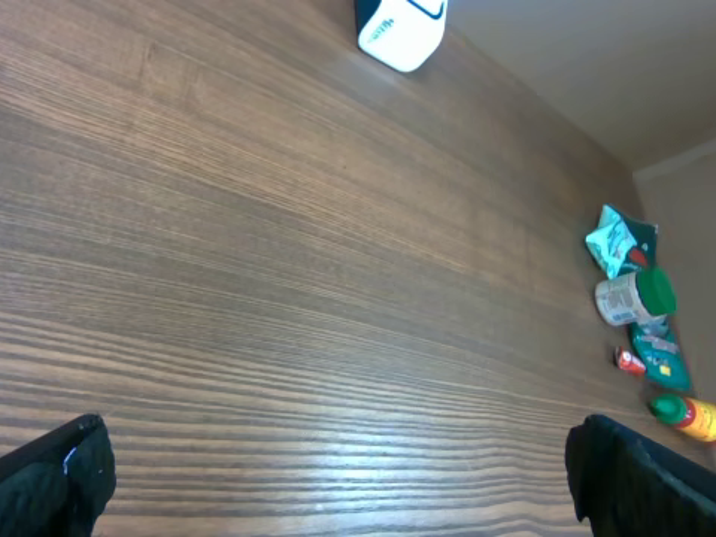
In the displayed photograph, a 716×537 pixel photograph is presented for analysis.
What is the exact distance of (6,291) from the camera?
9.76 inches

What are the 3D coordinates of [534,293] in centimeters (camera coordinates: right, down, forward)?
(21.6, 3.0, 59.7)

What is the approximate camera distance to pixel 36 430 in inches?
9.36

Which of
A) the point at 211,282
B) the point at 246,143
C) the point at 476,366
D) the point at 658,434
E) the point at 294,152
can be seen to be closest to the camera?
the point at 211,282

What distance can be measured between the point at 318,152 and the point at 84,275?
0.744ft

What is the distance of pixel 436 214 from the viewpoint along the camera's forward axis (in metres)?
0.518

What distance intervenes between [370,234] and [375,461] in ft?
0.632

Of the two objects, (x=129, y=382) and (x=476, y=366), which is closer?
(x=129, y=382)

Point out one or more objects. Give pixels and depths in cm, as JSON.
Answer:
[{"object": "green-lidded jar", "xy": [637, 296], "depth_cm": 66.1}, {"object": "teal packet", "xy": [616, 237], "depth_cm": 76.0}, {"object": "bottle", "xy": [692, 421], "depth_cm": 66.9}]

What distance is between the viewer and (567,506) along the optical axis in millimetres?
501

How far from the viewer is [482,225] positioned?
0.571 meters

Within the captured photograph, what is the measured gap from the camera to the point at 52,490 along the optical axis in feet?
0.249

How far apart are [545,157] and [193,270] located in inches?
24.03

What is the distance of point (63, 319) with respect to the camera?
0.261 m

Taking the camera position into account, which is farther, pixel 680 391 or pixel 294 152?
pixel 680 391

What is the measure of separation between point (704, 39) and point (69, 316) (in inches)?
34.36

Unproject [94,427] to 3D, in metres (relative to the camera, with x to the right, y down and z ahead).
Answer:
(-0.049, 0.030, 0.089)

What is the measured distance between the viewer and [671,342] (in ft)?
2.551
